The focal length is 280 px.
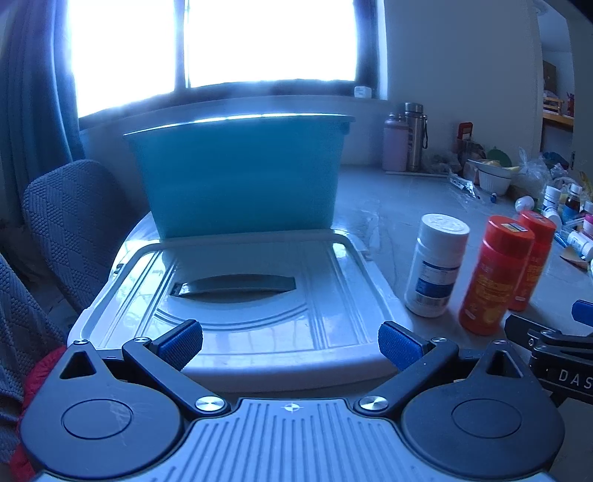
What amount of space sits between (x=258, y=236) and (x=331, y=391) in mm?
239

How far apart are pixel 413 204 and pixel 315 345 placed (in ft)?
1.48

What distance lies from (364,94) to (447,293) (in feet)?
2.82

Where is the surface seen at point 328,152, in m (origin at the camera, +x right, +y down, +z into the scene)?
(0.038, -0.141, 0.360)

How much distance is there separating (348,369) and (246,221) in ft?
0.85

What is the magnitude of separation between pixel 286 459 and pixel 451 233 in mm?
228

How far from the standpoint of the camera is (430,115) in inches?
34.19

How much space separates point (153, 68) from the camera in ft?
2.68

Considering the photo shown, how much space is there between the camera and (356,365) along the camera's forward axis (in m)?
0.20

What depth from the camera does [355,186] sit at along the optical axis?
683 millimetres

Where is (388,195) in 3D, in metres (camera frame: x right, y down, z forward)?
(0.204, -0.143, 0.617)

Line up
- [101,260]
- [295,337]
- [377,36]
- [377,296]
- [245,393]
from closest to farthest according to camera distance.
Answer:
[245,393], [295,337], [377,296], [101,260], [377,36]

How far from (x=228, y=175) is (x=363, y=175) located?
554 millimetres

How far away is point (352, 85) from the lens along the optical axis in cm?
93.8

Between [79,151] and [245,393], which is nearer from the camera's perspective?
[245,393]

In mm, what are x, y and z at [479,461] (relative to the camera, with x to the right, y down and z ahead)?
(35, 40, 36)

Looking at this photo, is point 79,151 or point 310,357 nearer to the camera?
point 310,357

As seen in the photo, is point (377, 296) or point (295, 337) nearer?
point (295, 337)

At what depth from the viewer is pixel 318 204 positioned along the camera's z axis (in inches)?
15.87

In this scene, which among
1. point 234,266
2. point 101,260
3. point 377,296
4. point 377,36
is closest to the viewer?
point 377,296

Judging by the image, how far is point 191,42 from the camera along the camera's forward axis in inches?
31.62

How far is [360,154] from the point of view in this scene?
3.072ft

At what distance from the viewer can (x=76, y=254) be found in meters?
0.61
